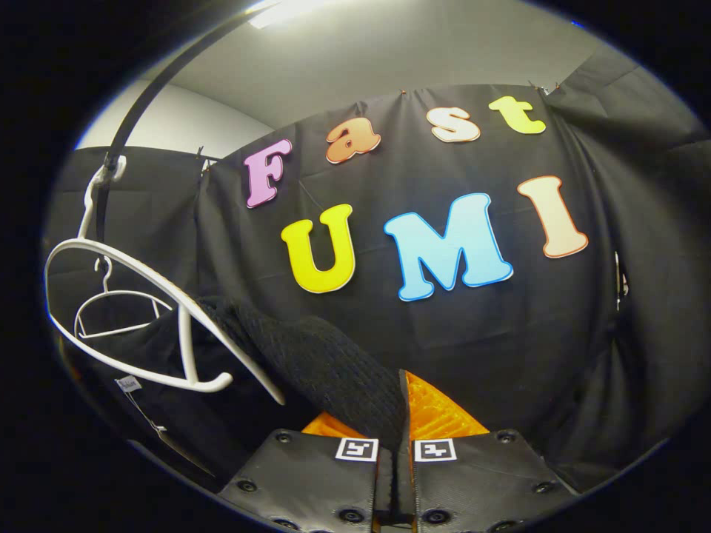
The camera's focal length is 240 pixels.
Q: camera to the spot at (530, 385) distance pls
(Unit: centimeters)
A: 47.5 centimeters
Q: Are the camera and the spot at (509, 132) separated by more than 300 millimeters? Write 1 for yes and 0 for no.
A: 1
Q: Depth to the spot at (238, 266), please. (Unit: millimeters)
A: 888 millimeters
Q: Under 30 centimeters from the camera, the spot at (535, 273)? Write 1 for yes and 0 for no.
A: 0
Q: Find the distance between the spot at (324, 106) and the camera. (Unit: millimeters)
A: 2078 millimeters
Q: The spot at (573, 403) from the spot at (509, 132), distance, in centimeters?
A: 121.6 centimeters
